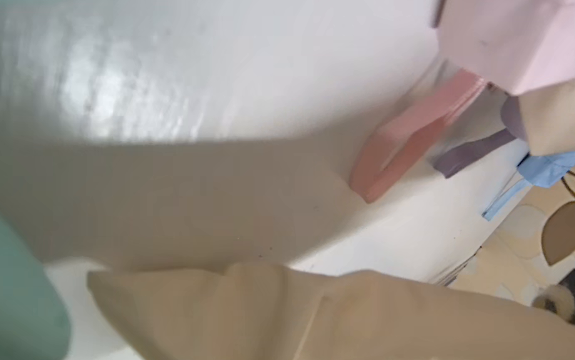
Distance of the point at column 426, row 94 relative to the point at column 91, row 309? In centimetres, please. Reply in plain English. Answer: As the crow flies, the point at column 91, row 309 to the point at column 426, row 94 is 12.5 centimeters.
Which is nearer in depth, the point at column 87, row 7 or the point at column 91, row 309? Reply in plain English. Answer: Checking the point at column 87, row 7 against the point at column 91, row 309, the one with less depth is the point at column 87, row 7.
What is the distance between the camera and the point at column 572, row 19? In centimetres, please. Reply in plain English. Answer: Relative to the camera, the point at column 572, row 19 sits at a depth of 9.6 centimeters.
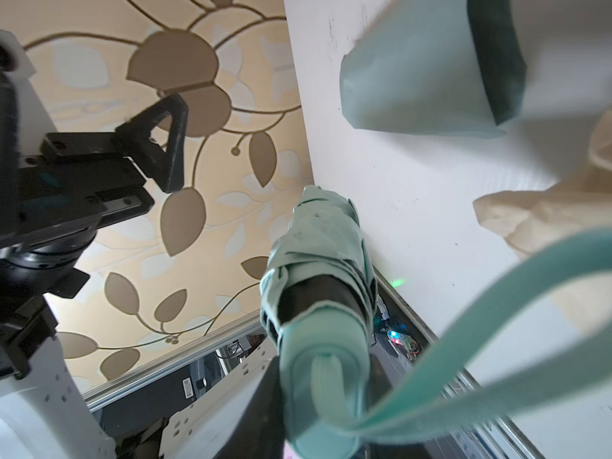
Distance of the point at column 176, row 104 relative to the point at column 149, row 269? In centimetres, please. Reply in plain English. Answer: As the crow flies, the point at column 149, row 269 to the point at column 176, row 104 is 46.5 centimeters.
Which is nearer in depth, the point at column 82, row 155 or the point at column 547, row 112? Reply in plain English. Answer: Checking the point at column 82, row 155 against the point at column 547, row 112, the one with less depth is the point at column 547, row 112.
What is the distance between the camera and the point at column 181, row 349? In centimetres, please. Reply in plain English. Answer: Relative to the camera, the point at column 181, row 349 sits at a depth of 72.6 centimeters.
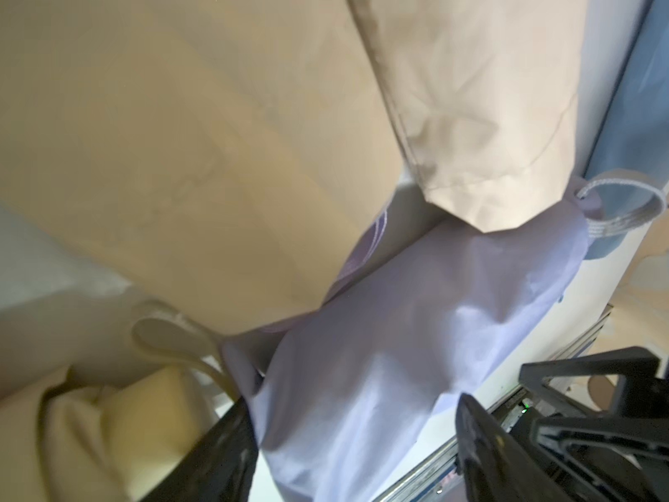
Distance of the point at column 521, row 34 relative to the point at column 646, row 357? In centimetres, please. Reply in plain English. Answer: As the crow flies, the point at column 646, row 357 to the point at column 521, row 34 is 23.3 centimeters.
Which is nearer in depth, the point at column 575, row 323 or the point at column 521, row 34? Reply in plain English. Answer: Checking the point at column 575, row 323 against the point at column 521, row 34, the one with less depth is the point at column 521, row 34.
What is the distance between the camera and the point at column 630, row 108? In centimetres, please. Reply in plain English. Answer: Relative to the camera, the point at column 630, row 108 sits at a depth of 15.7 centimeters.
